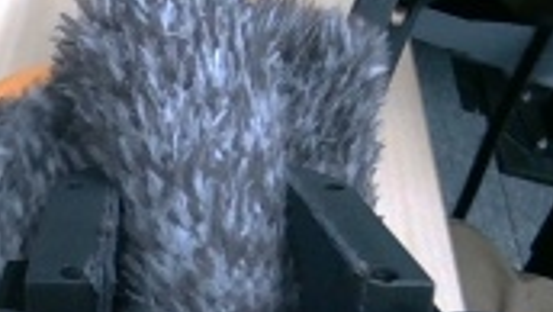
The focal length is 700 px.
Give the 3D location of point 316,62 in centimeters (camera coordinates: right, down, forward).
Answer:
(0.6, -1.6, 12.2)

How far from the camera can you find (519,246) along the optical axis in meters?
1.314

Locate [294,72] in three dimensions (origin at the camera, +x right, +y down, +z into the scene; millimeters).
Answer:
(2, -14, 120)

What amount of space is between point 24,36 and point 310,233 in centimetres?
24.0

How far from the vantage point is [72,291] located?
7.0 cm

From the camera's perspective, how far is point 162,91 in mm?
97

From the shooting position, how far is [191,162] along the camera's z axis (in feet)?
0.311

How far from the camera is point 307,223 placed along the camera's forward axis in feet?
0.305

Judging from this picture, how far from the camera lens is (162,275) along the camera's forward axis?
3.51 inches

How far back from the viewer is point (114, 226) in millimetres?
88

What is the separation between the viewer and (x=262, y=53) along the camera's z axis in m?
0.108

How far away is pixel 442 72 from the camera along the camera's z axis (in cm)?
159.7

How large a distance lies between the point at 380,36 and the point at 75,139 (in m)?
0.059

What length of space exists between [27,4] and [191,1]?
9.03 inches

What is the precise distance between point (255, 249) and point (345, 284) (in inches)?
0.65

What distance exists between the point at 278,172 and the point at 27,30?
232mm

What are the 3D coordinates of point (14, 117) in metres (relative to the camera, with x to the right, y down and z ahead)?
(-0.041, -0.006, 0.103)
